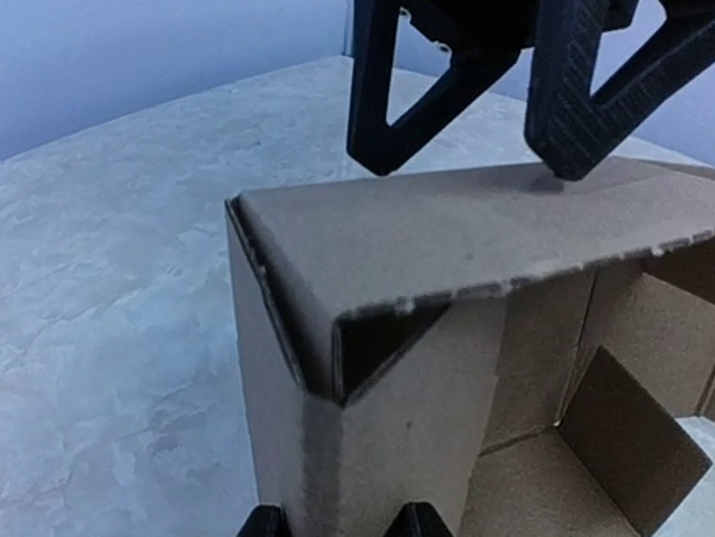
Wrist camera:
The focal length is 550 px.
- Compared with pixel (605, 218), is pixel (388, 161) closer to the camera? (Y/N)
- N.
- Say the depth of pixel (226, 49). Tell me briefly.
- That's 52.0 cm.
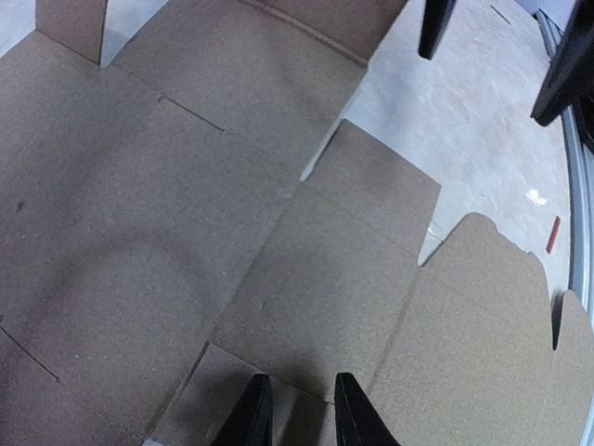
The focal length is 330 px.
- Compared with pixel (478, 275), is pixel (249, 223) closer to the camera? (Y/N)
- Y.
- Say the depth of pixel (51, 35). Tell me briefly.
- That's 10.9 cm.
